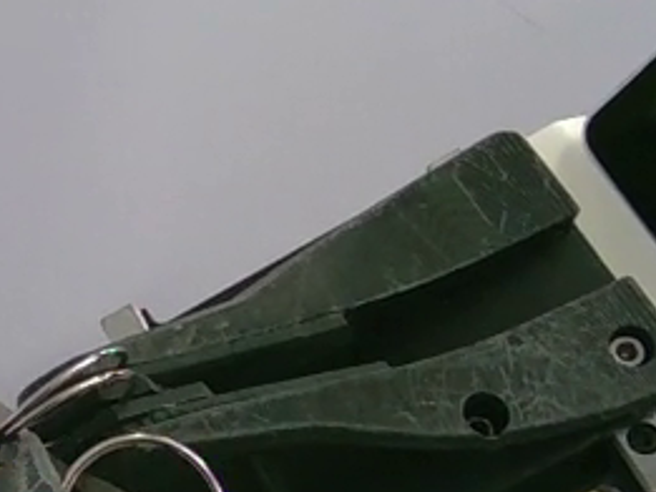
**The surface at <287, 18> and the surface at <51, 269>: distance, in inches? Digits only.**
9.2

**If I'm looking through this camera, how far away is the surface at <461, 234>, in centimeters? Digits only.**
21.7

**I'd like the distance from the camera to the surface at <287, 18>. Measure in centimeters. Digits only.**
75.6

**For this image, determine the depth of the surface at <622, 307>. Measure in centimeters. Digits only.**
21.7

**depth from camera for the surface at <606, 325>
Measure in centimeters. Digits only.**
21.5

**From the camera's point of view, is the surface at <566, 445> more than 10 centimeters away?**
yep

